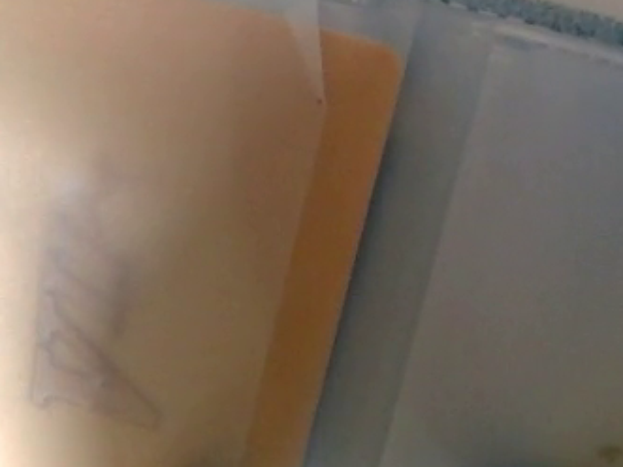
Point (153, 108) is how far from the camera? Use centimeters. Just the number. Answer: 7.6
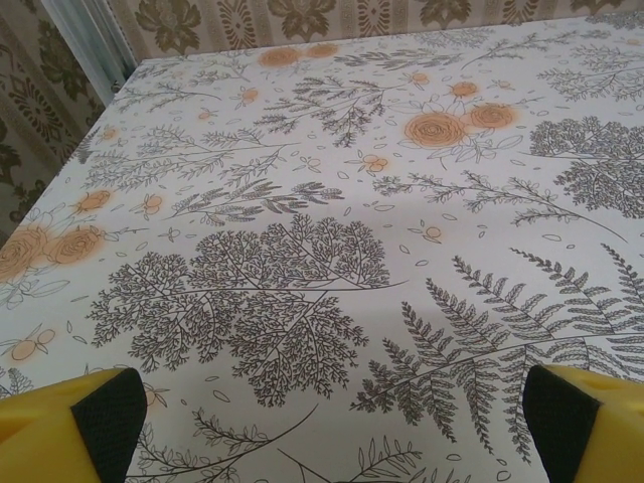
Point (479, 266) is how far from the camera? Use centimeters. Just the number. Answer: 19.3
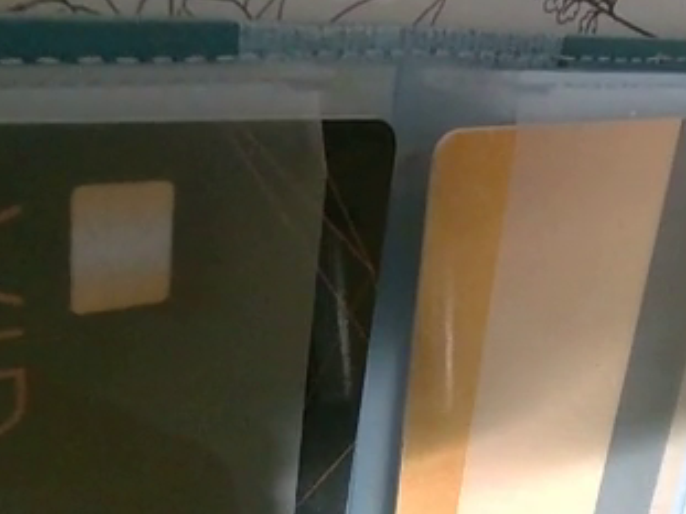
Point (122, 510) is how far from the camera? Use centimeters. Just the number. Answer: 8.2
